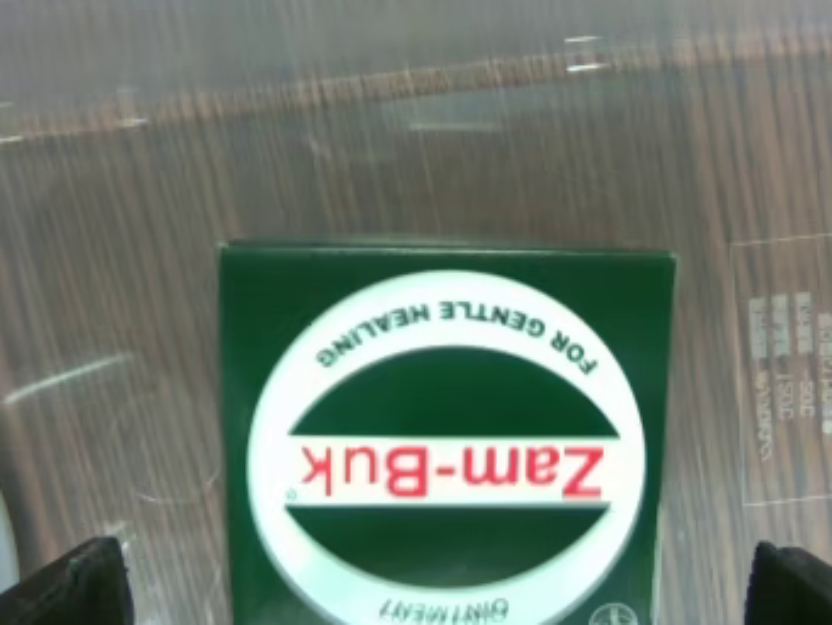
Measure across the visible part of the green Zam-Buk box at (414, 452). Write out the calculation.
Physical size: about 6.1 cm
Endpoints: (227, 452), (660, 452)
Size in the image = 660 - 227 = 433 px
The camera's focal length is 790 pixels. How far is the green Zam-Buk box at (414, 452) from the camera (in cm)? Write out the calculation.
Depth = focal length * physical size / size in the image = 790 * 6.1 / 433 = 11.1 cm
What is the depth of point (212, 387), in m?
0.14
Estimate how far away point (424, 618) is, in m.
0.11
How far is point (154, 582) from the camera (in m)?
0.14
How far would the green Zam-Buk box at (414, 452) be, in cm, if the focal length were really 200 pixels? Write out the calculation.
Depth = focal length * physical size / size in the image = 200 * 6.1 / 433 = 2.8 cm
